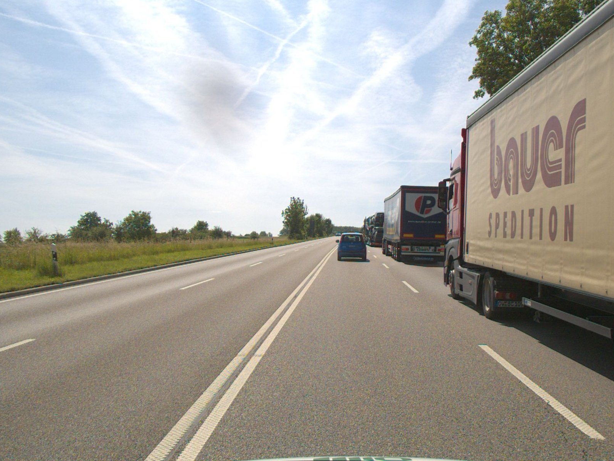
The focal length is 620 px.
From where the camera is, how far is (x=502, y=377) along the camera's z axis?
6817mm

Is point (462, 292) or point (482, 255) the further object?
point (462, 292)

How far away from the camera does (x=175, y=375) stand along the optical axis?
6.89 m

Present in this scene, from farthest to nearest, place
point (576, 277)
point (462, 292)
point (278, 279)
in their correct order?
point (278, 279) > point (462, 292) > point (576, 277)

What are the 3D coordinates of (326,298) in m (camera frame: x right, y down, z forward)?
(0.47, 1.55, 14.85)

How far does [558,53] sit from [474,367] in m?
4.04

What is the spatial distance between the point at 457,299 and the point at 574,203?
7.67 metres

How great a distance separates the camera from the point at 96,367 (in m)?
7.16

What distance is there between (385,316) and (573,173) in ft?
16.5

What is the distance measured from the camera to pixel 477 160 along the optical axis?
12605 millimetres

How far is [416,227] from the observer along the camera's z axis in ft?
107

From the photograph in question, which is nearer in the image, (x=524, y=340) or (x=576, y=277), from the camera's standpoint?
(x=576, y=277)

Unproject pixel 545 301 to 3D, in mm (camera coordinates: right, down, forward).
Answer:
(3438, 979, 8833)

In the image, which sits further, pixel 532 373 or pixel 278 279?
pixel 278 279

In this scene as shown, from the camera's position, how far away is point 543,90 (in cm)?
861

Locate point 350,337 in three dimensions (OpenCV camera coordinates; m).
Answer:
(0.66, 1.52, 9.25)

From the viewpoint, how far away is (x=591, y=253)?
6.93 meters

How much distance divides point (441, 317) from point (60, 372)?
698 centimetres

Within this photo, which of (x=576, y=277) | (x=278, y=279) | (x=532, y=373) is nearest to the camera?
(x=532, y=373)

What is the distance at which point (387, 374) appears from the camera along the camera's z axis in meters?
6.86

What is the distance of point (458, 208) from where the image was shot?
47.6 feet

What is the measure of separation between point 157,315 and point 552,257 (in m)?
7.06

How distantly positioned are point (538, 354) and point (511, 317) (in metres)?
2.95
